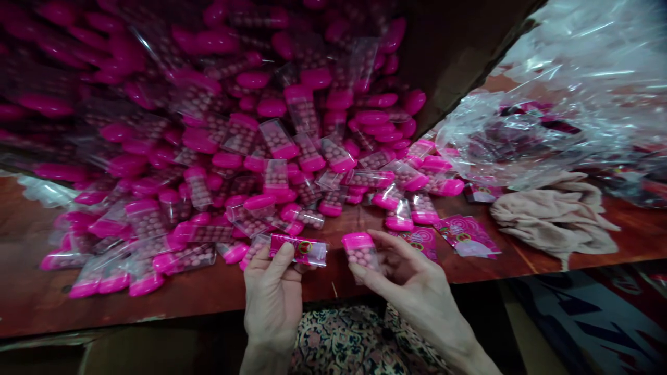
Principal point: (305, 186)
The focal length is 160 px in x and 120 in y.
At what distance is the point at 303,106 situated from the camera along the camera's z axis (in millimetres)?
212

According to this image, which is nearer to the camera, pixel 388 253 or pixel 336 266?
pixel 388 253

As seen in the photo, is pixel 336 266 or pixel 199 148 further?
pixel 336 266

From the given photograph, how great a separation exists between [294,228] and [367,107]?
24.2 cm

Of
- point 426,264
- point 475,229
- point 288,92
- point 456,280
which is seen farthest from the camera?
point 475,229

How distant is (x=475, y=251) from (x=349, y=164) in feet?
0.80

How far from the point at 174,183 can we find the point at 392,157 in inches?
13.01

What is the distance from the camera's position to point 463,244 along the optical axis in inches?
9.44

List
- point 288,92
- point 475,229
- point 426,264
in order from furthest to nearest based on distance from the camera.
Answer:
point 475,229 → point 288,92 → point 426,264

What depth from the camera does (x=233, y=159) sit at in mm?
224

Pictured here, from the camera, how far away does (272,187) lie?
0.23 metres

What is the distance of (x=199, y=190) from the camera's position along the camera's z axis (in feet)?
0.71

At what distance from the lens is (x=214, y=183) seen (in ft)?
0.75

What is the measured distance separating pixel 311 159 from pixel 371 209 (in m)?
0.15

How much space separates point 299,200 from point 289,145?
12.1 centimetres

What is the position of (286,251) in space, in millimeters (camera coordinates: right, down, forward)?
(-21, 95, 181)

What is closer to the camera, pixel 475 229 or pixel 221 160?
pixel 221 160

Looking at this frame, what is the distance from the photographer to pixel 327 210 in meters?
0.27

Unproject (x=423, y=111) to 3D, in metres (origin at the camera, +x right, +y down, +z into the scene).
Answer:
(0.156, -0.132, 0.219)

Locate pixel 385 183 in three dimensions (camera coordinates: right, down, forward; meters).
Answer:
(0.125, -0.006, 0.257)

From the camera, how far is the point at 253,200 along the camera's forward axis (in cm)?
20.1

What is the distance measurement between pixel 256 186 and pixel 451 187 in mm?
300

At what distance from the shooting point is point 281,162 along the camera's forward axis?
22.0 centimetres
